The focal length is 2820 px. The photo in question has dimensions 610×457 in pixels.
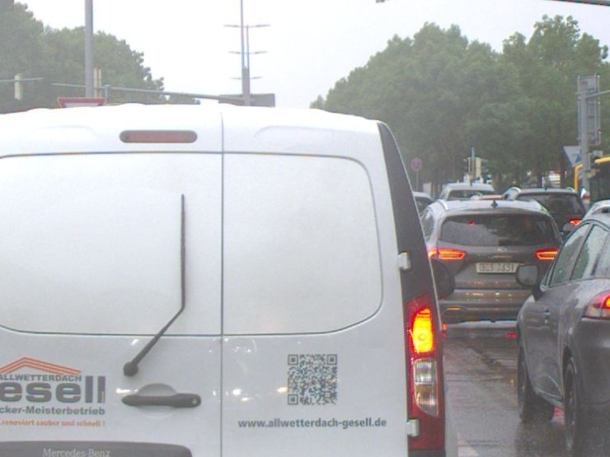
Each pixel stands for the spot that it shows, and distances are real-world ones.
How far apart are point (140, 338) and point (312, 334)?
51 cm

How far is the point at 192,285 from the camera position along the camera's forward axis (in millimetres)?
8320

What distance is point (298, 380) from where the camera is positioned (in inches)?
327

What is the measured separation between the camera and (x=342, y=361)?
27.3 feet

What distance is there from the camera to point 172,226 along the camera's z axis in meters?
8.34

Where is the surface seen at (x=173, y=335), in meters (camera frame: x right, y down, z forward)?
(-0.39, 0.31, 8.30)

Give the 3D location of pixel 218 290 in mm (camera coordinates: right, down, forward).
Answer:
(-253, 181, 8308)

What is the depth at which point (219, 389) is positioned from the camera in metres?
8.29

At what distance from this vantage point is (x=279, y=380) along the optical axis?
8.30 meters

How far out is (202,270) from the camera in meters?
8.31

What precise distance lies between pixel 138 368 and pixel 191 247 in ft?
1.29

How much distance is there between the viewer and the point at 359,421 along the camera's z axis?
27.4 feet

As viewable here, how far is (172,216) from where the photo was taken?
8.34m

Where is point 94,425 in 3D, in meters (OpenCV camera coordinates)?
(-0.62, 0.58, 8.30)
